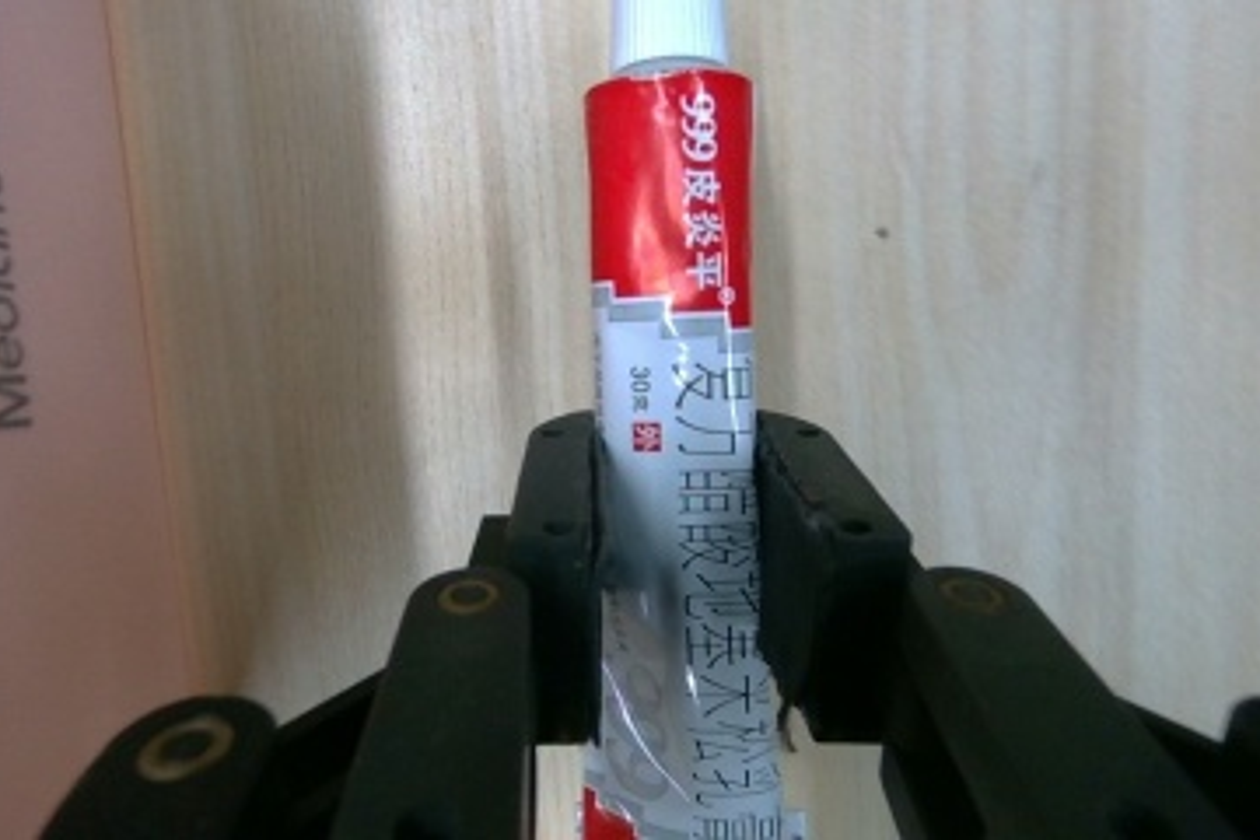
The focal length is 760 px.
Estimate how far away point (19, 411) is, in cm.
9.7
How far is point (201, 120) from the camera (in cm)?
12.7
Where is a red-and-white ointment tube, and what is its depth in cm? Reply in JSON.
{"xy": [680, 761], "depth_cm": 8.3}
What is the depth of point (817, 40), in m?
0.123
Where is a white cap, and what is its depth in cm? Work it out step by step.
Location: (670, 40)
Opposite edges: (614, 36), (722, 36)
Apparent size = 722 - 614 = 108 px
True size ≈ 1.1 cm
Depth = focal length · true size / apparent size = 760 · 1.1 / 108 = 7.7 cm
